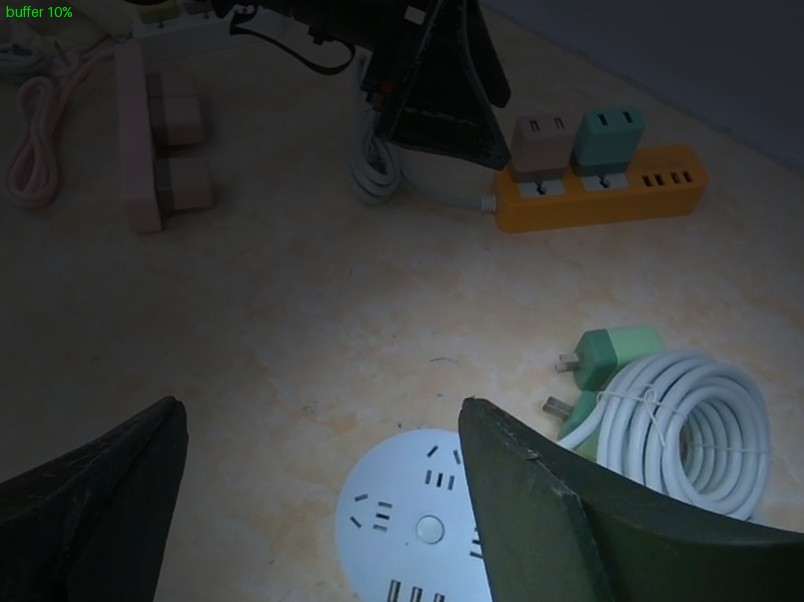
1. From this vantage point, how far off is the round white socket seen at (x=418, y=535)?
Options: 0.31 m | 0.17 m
0.31 m
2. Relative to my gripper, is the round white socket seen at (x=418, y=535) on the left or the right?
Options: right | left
right
